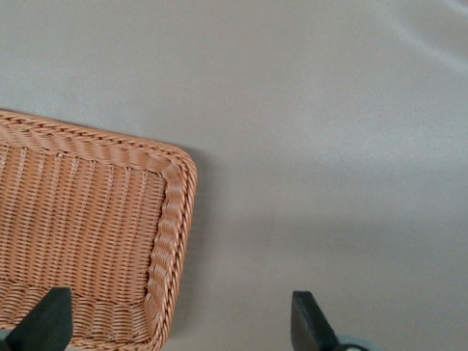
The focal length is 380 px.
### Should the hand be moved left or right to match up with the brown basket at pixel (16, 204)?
left

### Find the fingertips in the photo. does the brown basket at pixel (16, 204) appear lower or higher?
higher

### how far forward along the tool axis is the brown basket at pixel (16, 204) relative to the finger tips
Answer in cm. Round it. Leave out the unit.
30

